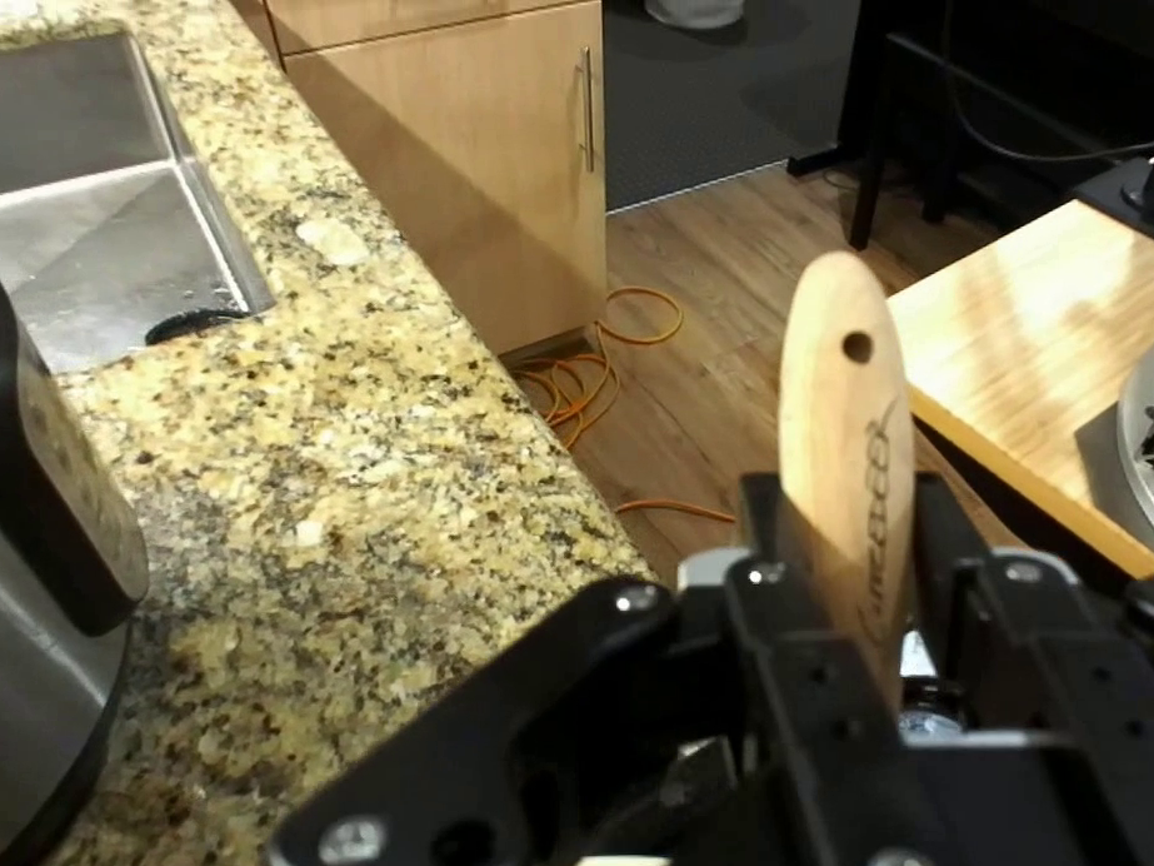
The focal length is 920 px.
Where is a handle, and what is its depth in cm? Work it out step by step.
Position in the image: (847, 454)
Edges: (782, 480), (913, 480)
Apparent size = 913 - 782 = 131 px
Physical size: about 2.1 cm
Distance = focal length * physical size / apparent size = 920 * 2.1 / 131 = 14.7 cm
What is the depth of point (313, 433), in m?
0.483
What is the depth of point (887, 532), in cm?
14.9
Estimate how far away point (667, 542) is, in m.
1.526
